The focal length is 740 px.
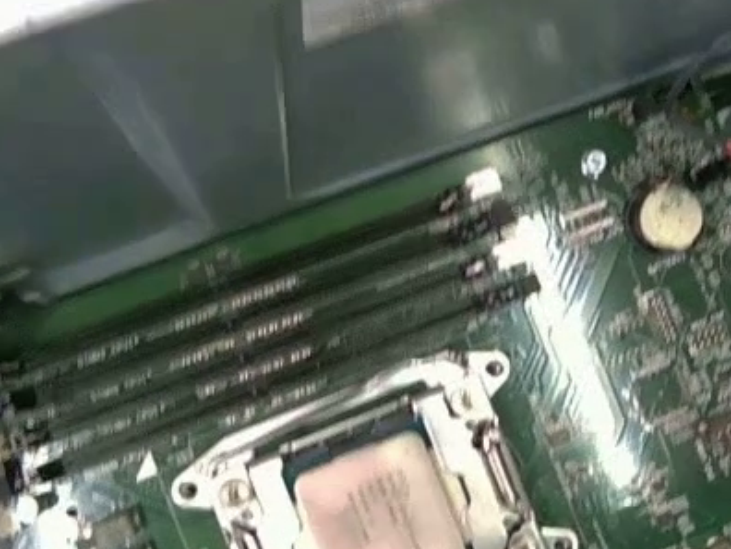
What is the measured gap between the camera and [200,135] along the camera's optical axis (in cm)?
13.6

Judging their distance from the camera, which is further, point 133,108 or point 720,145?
point 720,145

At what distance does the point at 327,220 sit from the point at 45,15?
15.1 centimetres

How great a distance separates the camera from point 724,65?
245 mm

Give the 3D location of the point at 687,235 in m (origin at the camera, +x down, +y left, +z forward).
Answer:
(-0.011, -0.096, 0.219)

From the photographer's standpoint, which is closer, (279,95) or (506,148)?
(279,95)

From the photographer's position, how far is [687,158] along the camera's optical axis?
0.229m

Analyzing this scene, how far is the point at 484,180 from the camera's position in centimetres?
20.3

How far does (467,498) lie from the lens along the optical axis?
7.94 inches

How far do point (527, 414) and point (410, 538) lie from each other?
5.0cm

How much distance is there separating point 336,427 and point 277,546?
36 mm

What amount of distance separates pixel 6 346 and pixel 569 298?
6.37 inches

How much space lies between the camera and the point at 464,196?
0.681ft

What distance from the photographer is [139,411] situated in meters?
0.202

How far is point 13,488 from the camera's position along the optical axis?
183mm

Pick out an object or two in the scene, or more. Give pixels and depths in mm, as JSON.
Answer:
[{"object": "silvery cpu cover", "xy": [501, 464], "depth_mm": 205}]

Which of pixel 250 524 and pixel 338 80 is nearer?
pixel 338 80

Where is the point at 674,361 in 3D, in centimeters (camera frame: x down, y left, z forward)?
(2.6, -9.4, 21.9)
